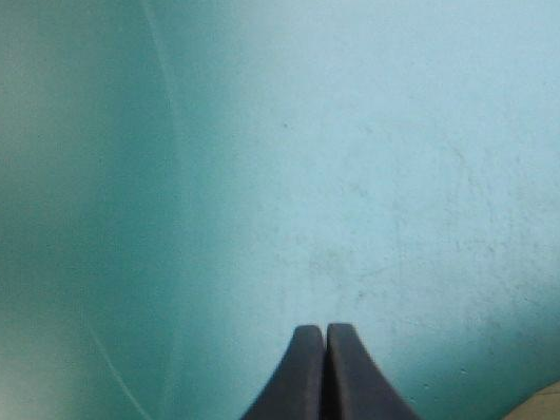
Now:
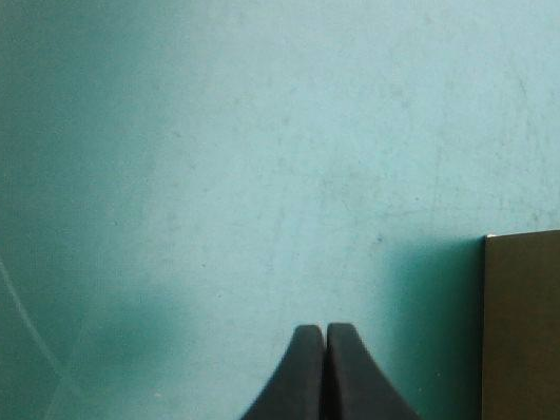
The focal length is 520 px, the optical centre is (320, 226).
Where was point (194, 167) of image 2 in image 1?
[218, 276]
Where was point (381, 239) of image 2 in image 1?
[361, 294]
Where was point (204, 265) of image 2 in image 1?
[235, 339]
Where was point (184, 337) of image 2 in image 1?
[230, 390]
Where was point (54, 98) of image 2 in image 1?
[126, 255]
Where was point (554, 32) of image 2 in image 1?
[478, 103]
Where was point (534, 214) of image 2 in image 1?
[489, 247]
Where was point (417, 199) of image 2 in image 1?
[385, 260]
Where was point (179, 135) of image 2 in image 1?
[205, 257]
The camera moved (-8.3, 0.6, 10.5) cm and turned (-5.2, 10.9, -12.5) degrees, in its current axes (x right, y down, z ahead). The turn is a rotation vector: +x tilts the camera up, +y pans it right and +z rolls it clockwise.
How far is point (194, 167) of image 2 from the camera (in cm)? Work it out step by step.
Same point in image 1: (218, 276)
Lens distortion: small
Without the rotation = (218, 276) rotated by (5.2, -10.9, 12.5) degrees = (107, 195)
Parallax in x = 107 - 194 = -87 px
Pixels from centre = 107 - 320 = -213 px
Depth = (focal length * move right - pixels from centre * move ahead) / parallax = (520 * (-8.3) - (-213) * 10.5) / (-87) = (-4316 - (-2236.5)) / (-87) = -2079.5 / (-87) = 23.9 cm
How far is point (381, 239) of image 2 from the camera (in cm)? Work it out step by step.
Same point in image 1: (361, 294)
Lens distortion: small
Without the rotation = (361, 294) rotated by (5.2, -10.9, 12.5) degrees = (252, 243)
Parallax in x = 252 - 381 = -129 px
Pixels from centre = 252 - 320 = -68 px
Depth = (focal length * move right - pixels from centre * move ahead) / parallax = (520 * (-8.3) - (-68) * 10.5) / (-129) = (-4316 - (-714)) / (-129) = -3602 / (-129) = 27.9 cm
